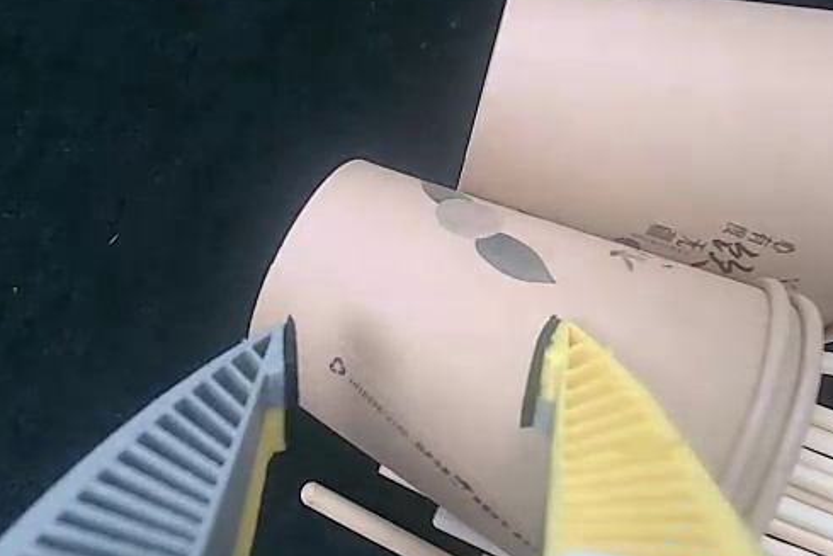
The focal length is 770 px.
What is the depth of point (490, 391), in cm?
13.0
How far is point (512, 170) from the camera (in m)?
0.165
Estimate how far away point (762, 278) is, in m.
0.160
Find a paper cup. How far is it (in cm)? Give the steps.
Position in the image: (614, 288)
Edges: (481, 532), (571, 229)
Span in the image = √((571 - 481)² + (532 - 229)²) = 316 px
True span ≈ 5.9 cm
Depth = focal length · true span / span in the image = 770 · 5.9 / 316 = 14.4 cm
